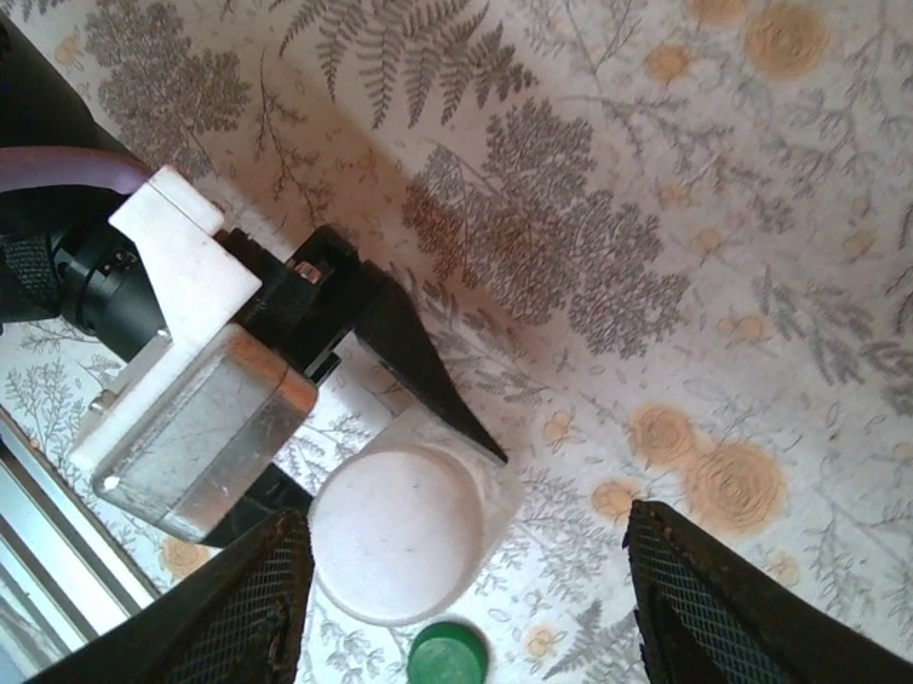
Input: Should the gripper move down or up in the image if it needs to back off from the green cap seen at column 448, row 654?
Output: Up.
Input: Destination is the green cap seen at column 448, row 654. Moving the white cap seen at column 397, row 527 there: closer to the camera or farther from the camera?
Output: Farther.
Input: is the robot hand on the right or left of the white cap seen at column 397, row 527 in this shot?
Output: Right.
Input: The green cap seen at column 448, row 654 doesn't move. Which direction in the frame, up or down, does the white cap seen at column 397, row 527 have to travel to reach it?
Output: Down.
